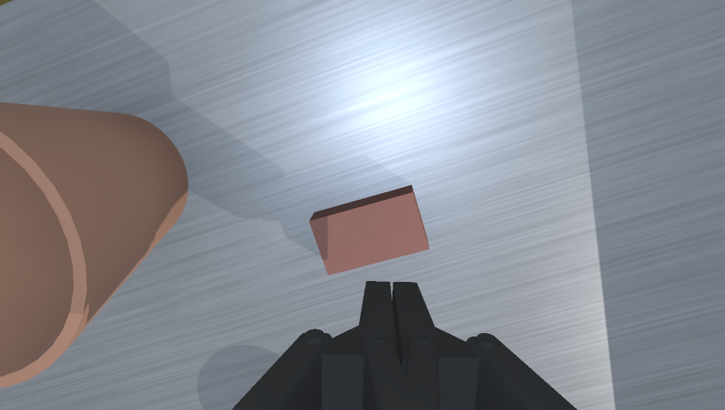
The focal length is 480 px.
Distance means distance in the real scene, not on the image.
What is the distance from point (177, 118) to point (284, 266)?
67 millimetres

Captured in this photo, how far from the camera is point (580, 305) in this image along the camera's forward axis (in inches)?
7.11

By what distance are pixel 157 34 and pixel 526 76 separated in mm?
127

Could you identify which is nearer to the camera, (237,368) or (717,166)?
(717,166)

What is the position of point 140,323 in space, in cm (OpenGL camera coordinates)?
(-9.2, -4.9, -19.7)

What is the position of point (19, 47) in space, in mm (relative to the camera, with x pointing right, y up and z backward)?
(-122, 56, -169)

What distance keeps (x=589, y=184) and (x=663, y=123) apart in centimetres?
3.0

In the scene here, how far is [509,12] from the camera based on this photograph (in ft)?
0.508

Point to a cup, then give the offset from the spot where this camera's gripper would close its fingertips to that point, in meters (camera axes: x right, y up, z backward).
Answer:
(98, 211), offset (-0.071, 0.032, 0.041)

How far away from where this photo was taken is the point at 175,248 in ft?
0.612

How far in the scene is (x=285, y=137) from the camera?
0.562 feet

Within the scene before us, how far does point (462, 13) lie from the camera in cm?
15.6

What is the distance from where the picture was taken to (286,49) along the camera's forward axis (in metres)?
0.163

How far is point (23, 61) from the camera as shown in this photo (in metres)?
0.171

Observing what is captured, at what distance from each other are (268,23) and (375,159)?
2.32 inches

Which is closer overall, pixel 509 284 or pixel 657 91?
pixel 657 91

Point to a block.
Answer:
(369, 231)

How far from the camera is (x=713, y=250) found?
0.171m

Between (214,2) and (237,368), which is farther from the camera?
(237,368)
